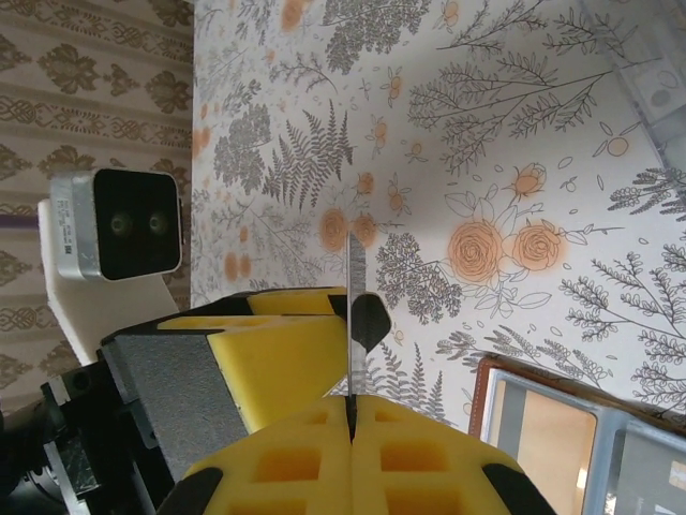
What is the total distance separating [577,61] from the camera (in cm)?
22.2

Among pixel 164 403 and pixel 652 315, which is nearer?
pixel 164 403

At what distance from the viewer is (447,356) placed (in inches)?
11.38

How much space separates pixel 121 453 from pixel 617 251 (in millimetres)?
233

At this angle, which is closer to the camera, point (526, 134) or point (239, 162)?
point (526, 134)

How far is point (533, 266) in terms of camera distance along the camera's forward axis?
243 mm

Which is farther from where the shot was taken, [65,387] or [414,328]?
[414,328]

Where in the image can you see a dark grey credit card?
(355,311)

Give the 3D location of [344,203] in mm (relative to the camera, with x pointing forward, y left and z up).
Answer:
(371, 1, 48)

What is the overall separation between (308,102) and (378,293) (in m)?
0.205

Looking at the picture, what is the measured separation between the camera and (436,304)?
0.296 m

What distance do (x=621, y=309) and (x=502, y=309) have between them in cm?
6.5

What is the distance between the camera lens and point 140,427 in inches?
5.17

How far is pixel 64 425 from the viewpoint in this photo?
0.133m

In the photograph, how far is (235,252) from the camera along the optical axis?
53.5cm

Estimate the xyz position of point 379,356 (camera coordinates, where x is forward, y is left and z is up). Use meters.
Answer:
(0.337, -0.027, -0.080)

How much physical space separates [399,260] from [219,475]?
0.885ft

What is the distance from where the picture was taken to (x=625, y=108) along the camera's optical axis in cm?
20.5
